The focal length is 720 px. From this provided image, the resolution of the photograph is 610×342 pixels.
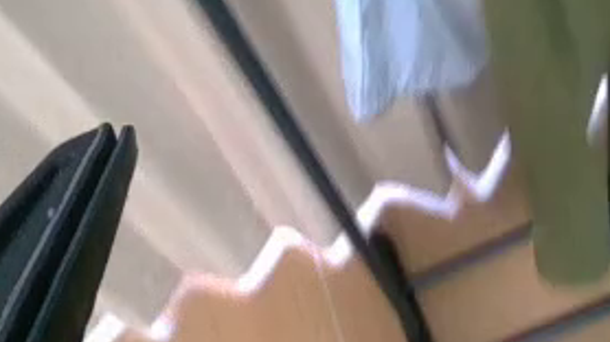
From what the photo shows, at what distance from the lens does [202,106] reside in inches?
42.47

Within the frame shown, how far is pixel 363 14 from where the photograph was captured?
87.9cm

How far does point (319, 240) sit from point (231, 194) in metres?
0.196

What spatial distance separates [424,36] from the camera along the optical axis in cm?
95.0

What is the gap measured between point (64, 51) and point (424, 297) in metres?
0.680

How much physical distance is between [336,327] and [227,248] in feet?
0.787

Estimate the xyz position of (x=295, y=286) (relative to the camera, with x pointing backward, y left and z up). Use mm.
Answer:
(-1328, 13, -211)

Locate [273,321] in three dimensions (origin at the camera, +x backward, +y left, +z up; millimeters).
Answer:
(-1313, 52, -272)

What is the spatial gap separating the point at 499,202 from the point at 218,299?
0.558 meters

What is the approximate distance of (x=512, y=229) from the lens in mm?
1197

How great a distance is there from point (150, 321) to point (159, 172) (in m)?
0.425

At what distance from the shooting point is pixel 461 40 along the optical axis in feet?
3.158

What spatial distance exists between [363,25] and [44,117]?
46.5 centimetres

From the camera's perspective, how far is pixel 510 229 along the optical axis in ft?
3.941

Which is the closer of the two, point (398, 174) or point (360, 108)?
point (360, 108)

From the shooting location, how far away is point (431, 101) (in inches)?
42.65

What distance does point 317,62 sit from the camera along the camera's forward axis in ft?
3.555

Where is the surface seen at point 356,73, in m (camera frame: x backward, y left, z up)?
(-0.936, -0.071, 0.129)

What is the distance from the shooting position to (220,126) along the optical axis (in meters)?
1.105
